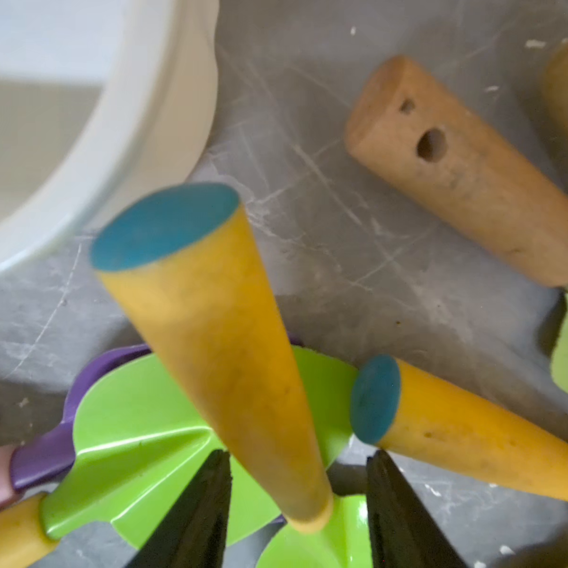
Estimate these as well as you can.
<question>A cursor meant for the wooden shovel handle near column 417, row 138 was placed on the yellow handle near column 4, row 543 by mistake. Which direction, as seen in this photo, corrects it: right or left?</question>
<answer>right</answer>
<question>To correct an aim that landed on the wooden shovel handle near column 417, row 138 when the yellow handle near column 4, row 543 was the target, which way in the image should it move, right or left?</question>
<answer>left</answer>
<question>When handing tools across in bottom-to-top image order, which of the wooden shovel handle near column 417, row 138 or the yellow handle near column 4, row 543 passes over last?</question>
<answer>the wooden shovel handle</answer>
